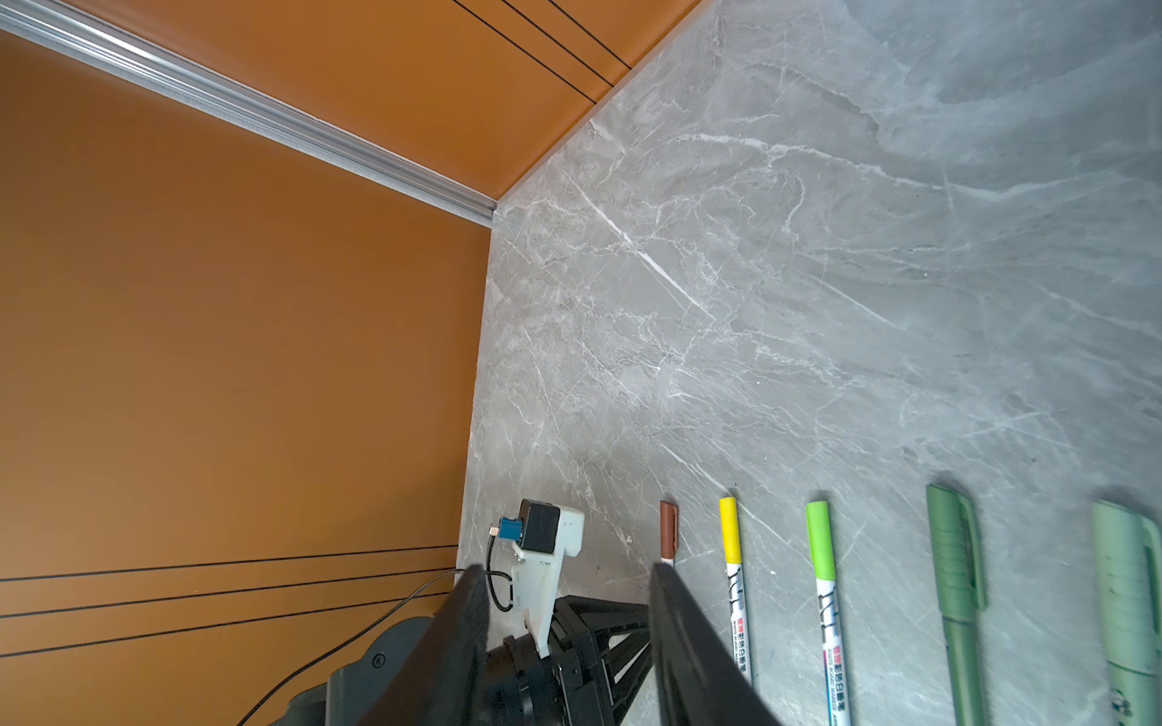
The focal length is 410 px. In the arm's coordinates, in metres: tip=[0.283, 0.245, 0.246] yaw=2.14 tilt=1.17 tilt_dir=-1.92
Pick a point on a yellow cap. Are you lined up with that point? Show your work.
Yellow cap: at (728, 507)
Spot straight below the gripper: (910, 540)
Offset right in the image ≈ -0.102 m
Offset up in the image ≈ 0.017 m
Image right, in the arm's axes = (cos(yaw), sin(yaw)) = (cos(2.14), sin(2.14)) = (-0.539, 0.842)
Image up, in the arm's axes = (-sin(yaw), cos(yaw)) = (-0.842, -0.539)
Move = offset right · image right + offset up · image up = -0.102 · (-0.539, 0.842) + 0.017 · (-0.842, -0.539) = (0.041, -0.095) m
Goal = tip + move = (0.283, 0.245) + (0.041, -0.095) = (0.324, 0.150) m
Distance to move = √(0.041² + (-0.095)²) = 0.103 m
Lined up (within 0.02 m)? 0.103 ≥ 0.02, so no
